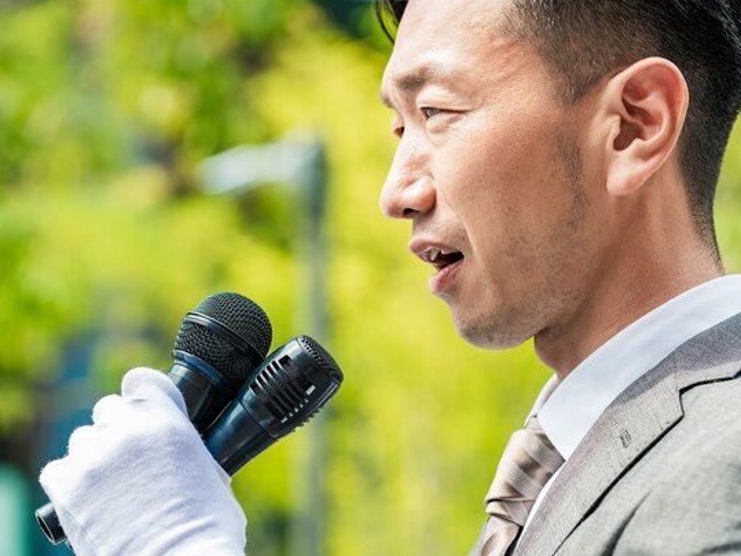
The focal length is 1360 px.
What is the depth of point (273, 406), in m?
2.15
